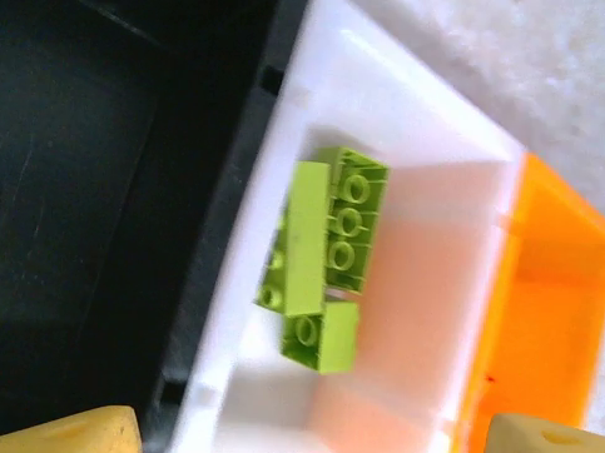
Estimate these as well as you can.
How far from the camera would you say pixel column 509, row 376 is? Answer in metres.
0.298
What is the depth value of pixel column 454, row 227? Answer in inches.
8.5
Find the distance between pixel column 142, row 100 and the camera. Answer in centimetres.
19.4
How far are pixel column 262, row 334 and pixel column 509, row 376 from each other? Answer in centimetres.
16.7
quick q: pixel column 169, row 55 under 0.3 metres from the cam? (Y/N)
Y
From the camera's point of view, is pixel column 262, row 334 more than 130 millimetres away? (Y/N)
Y
